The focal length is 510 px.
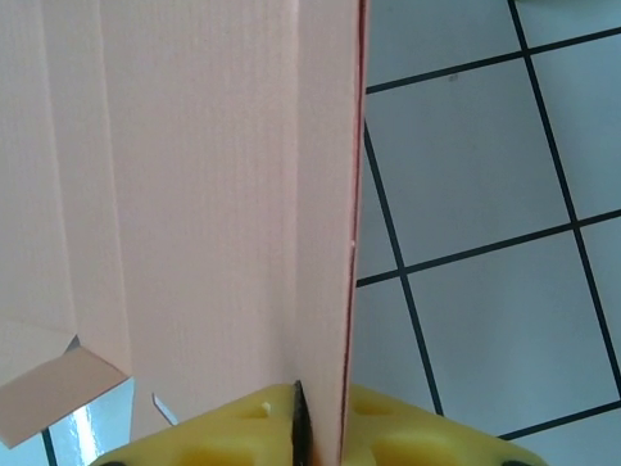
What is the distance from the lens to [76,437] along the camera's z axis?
257 millimetres

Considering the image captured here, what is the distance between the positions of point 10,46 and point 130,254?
0.088 m

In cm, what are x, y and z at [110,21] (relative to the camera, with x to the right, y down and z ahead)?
(-5.9, -6.2, 14.6)

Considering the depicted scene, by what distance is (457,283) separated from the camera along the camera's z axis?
0.275m

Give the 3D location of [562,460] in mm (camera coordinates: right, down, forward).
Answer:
(135, 122, 274)

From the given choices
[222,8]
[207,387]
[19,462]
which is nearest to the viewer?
[222,8]

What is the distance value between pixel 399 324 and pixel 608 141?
0.156 meters

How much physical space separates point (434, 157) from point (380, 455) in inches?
8.98

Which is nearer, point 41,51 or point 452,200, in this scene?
point 41,51

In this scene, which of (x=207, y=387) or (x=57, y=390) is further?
(x=57, y=390)

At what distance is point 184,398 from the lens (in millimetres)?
154

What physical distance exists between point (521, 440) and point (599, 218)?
0.421ft

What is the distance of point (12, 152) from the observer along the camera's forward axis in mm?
189

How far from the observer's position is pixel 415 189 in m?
0.275

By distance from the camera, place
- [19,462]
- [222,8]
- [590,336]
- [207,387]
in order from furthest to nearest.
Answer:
1. [590,336]
2. [19,462]
3. [207,387]
4. [222,8]

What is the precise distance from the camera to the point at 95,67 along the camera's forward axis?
15.7cm

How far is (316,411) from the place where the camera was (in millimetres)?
72

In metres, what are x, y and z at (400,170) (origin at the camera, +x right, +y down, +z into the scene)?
(0.049, -0.034, 0.275)

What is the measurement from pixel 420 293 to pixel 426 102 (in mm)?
104

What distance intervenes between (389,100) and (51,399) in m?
0.212

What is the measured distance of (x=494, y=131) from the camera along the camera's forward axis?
27.9 cm

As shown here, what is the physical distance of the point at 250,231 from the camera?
4.65 inches

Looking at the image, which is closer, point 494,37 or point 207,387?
point 207,387
